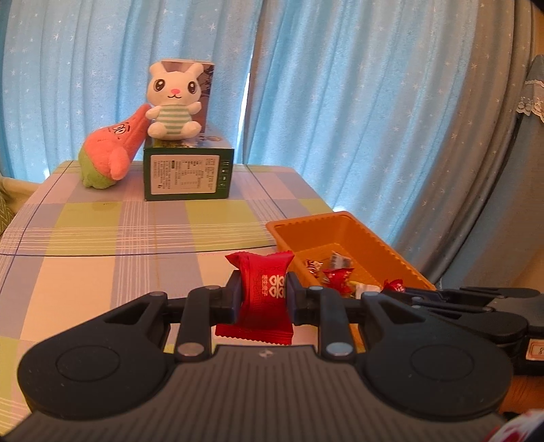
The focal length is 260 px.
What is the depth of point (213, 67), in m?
0.54
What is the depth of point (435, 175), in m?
0.99
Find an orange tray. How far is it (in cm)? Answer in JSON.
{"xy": [312, 237], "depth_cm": 50.0}
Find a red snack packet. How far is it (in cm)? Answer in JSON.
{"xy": [263, 318], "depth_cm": 13.1}
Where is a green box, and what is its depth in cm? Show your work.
Pixel: (195, 168)
Endpoints: (188, 139), (189, 199)
Size in pixels = √((189 - 188)² + (199 - 139)²) = 60 px
Actual size ≈ 13.5 cm
Depth = focal length × actual size / size in pixels = 260 × 13.5 / 60 = 58.5 cm
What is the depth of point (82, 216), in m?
0.43
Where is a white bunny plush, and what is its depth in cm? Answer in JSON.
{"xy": [174, 92], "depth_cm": 46.5}
